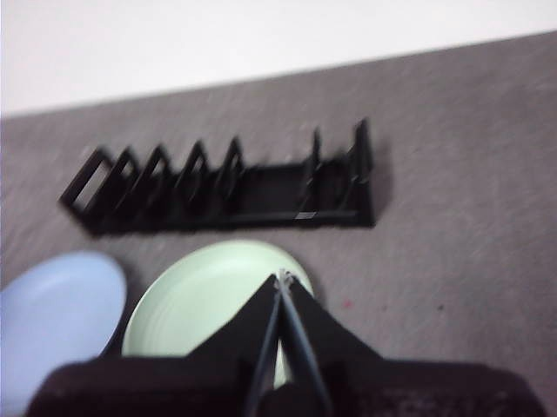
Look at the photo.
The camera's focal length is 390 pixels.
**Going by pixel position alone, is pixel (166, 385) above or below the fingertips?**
Below.

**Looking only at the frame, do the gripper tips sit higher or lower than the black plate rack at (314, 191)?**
Lower.

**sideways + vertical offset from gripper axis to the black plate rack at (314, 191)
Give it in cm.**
3.8 centimeters right and 9.1 centimeters down.

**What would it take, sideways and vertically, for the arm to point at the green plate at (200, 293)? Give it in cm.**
9.8 centimeters left and 18.7 centimeters down.

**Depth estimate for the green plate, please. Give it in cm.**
45.8 centimeters.

